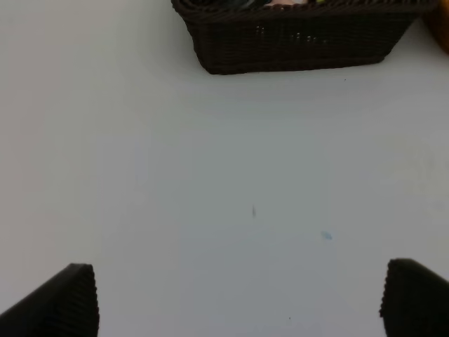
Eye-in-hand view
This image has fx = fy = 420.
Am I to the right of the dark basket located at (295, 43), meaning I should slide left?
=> nope
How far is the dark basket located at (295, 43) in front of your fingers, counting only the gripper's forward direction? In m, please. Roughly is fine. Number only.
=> 0.40
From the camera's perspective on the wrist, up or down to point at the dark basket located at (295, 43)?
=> up
